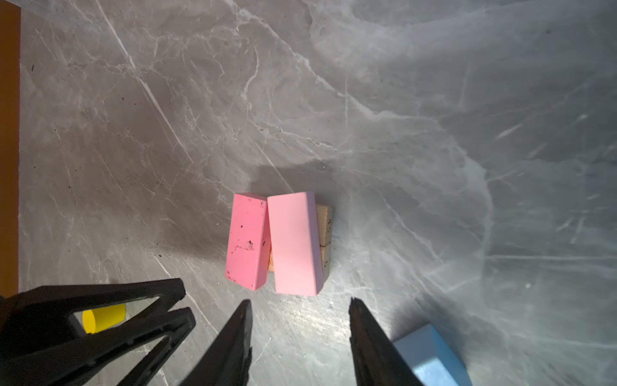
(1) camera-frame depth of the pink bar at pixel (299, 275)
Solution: Relative to the camera, the pink bar at pixel (299, 275) sits at a depth of 13.7 centimetres.
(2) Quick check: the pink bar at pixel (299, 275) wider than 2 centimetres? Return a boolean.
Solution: true
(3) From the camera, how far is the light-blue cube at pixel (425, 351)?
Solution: The light-blue cube at pixel (425, 351) sits 11.3 centimetres from the camera.
